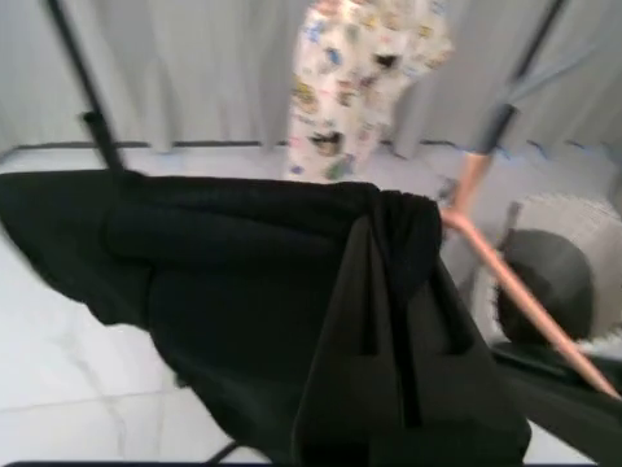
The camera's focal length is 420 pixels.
1. Compared with point (373,75), is point (483,199) farther from the camera? Answer yes or no.
Yes.
2. camera to point (156,448) distance pls
~1.07 meters.
3. Is it more than 3 meters from the camera to point (165,130)? Answer yes or no.
No.
